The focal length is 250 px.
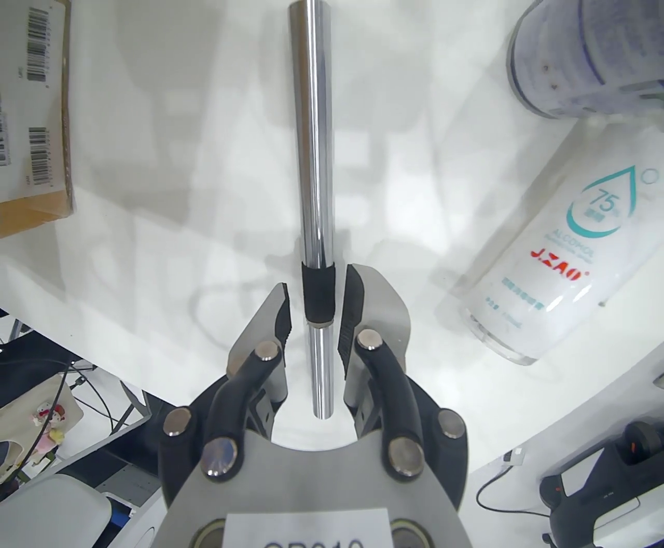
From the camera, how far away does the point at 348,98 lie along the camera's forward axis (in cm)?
10.6

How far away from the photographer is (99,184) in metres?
0.156

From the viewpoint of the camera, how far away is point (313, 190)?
11.5 cm

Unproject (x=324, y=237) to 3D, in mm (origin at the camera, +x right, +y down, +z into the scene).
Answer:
(0, -17, 125)

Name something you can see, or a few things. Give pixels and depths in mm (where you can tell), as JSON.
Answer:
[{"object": "chrome rod", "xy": [310, 129], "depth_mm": 104}, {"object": "white alcohol bottle", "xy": [565, 249], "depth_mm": 83}, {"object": "round canister", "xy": [586, 53]}]

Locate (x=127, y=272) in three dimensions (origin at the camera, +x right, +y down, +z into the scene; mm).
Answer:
(-146, -1, 186)

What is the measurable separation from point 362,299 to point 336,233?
5.0cm

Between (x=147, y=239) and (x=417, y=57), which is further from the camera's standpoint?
(x=147, y=239)

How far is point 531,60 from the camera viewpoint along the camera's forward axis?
0.074 meters

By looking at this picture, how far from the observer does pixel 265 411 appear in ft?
0.255

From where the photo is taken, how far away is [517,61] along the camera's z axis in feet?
0.259

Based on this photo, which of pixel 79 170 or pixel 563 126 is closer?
pixel 563 126

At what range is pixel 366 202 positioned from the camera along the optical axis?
0.124 meters

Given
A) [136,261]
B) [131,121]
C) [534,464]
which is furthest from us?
[534,464]

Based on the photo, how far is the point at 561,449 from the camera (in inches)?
35.04

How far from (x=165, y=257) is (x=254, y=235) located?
72 mm

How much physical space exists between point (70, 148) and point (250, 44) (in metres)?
0.137

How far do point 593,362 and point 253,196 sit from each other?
0.708 feet
